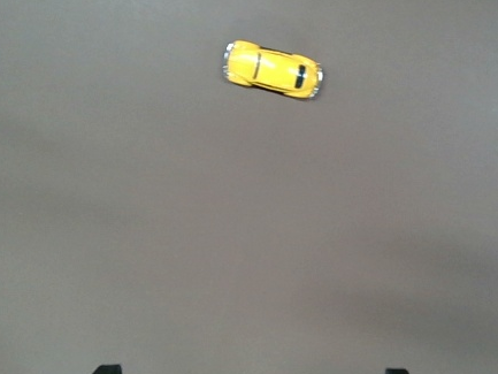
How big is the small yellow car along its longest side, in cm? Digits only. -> 11.5
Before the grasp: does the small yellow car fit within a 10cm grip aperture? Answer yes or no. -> Yes.
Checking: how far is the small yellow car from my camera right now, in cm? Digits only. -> 49.6
